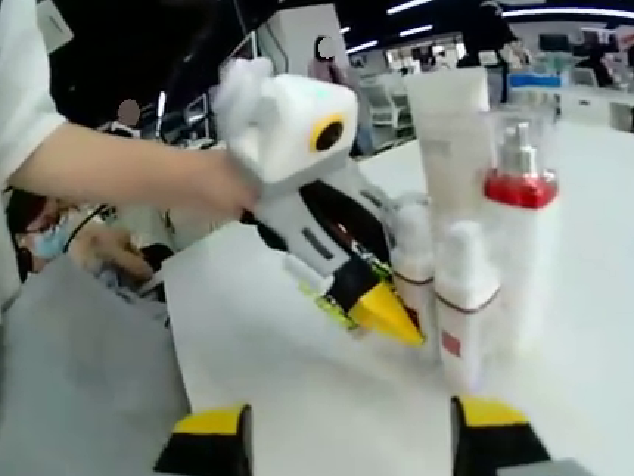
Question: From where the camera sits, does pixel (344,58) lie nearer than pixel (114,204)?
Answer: No

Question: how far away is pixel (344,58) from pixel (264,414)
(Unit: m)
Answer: 4.796 m

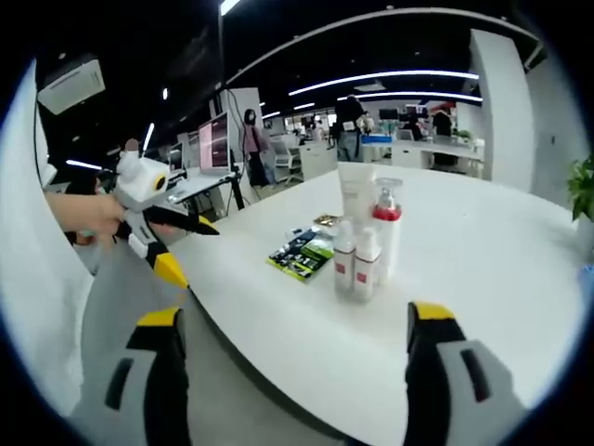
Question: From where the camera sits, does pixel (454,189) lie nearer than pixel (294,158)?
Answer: Yes

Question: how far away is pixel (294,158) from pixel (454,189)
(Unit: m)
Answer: 3.103 m

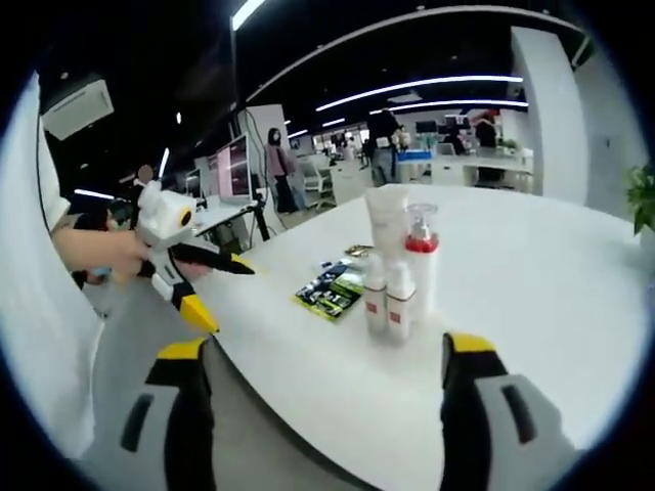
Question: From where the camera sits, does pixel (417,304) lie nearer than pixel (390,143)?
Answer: Yes

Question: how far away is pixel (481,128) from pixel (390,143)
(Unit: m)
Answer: 2.308 m

